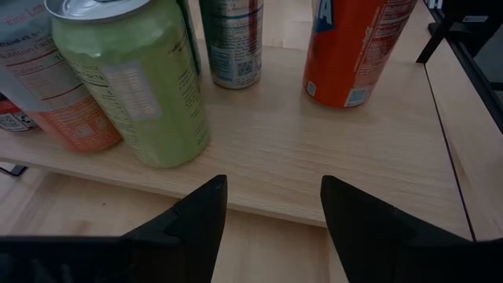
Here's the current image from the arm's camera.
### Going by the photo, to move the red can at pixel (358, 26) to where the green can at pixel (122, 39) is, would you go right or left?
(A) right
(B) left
B

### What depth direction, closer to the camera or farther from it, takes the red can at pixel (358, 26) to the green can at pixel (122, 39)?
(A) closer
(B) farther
A

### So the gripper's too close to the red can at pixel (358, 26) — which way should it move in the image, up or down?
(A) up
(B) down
B

